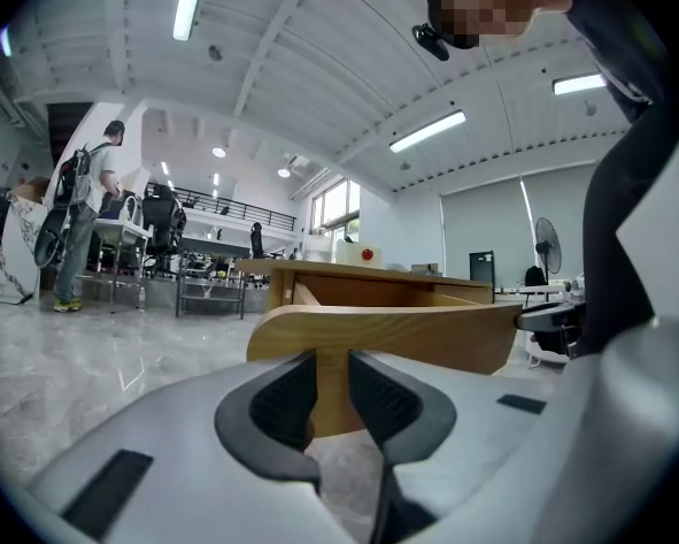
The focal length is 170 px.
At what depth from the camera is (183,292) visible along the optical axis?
158.8 cm

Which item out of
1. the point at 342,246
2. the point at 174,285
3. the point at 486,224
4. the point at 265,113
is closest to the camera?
the point at 342,246

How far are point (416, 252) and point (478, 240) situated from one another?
4.405 ft

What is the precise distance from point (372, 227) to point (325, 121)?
308.4 centimetres

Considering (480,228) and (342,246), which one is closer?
(342,246)

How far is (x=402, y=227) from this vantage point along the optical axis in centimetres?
410.5

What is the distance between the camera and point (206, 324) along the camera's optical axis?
125.2 cm

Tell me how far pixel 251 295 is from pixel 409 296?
2.18 meters

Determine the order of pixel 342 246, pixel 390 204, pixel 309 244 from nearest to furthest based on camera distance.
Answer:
pixel 309 244 < pixel 342 246 < pixel 390 204

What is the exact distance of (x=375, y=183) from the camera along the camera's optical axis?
372.1cm

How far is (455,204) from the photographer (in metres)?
3.27

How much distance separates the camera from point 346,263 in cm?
47.2

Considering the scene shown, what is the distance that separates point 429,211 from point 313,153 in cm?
277.2

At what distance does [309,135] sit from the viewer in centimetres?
247.9

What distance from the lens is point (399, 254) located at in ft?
13.57

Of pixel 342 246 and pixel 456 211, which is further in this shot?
pixel 456 211

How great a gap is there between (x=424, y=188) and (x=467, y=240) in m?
1.58

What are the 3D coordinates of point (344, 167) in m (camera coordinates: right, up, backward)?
(0.104, 2.061, -3.093)

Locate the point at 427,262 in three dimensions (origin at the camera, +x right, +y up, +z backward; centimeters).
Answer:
(193.1, 19.1, -357.3)

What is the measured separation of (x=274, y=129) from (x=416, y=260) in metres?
3.78

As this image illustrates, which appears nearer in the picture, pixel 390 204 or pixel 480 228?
pixel 480 228

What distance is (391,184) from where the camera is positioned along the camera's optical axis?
392.2 centimetres

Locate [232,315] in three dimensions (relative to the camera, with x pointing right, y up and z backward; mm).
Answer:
(-1232, -517, -1787)
